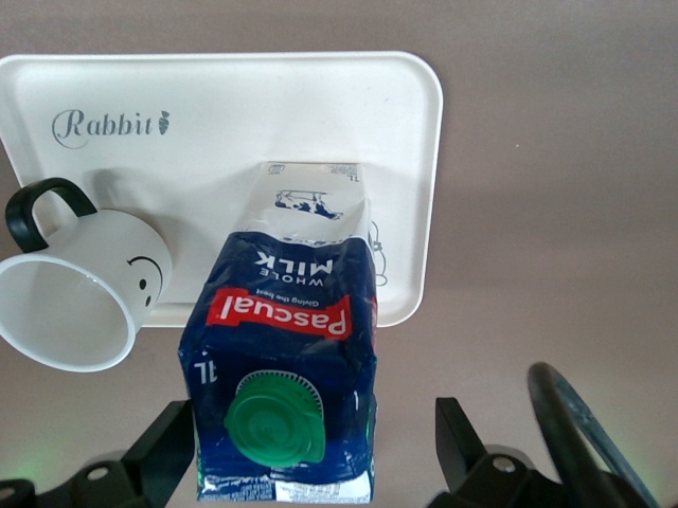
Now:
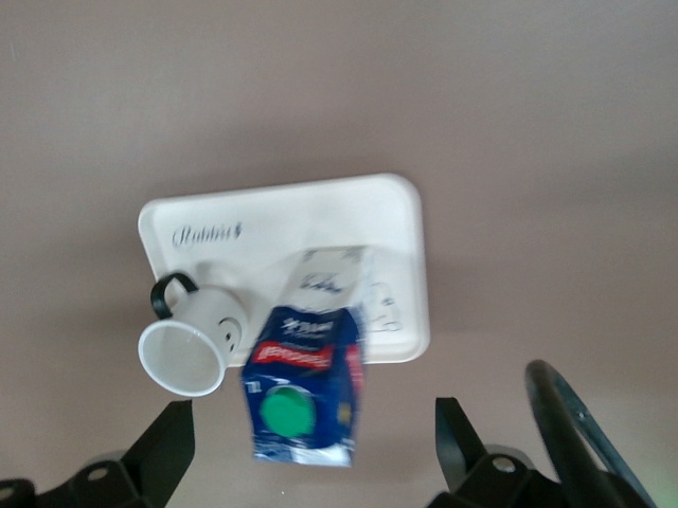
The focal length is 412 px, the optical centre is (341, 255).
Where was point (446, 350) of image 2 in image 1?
[439, 313]
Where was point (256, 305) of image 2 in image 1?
[188, 241]
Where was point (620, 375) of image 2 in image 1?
[627, 345]
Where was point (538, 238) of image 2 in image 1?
[583, 172]
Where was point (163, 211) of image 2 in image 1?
[35, 77]
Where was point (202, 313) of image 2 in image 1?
[101, 248]
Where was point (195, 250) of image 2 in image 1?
[91, 149]
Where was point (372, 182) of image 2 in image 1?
[381, 64]
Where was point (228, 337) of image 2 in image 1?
[142, 285]
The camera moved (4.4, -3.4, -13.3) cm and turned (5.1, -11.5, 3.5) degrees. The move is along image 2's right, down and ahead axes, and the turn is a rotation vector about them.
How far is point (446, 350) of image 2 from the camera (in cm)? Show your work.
Match in image 1: (439, 313)
Lens distortion: small
Corrected for the turn = (439, 313) rotated by (-5.1, 11.5, -3.5) degrees = (540, 347)
Shift in x = 540 - 446 = 94 px
Pixels from centre = 540 - 341 = 199 px
Depth = (focal length * move right - pixels from centre * move ahead) / shift = (412 * 4.4 - 199 * (-13.3)) / 94 = (1812.8 - (-2646.7)) / 94 = 4459.5 / 94 = 47.4 cm
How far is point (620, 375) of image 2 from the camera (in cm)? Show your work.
Match in image 1: (627, 345)
Lens distortion: small
Corrected for the turn = (627, 345) rotated by (-5.1, 11.5, -3.5) degrees = (790, 381)
Shift in x = 790 - 620 = 170 px
Pixels from centre = 790 - 341 = 449 px
Depth = (focal length * move right - pixels from centre * move ahead) / shift = (412 * 4.4 - 449 * (-13.3)) / 170 = (1812.8 - (-5971.7)) / 170 = 7784.5 / 170 = 45.8 cm
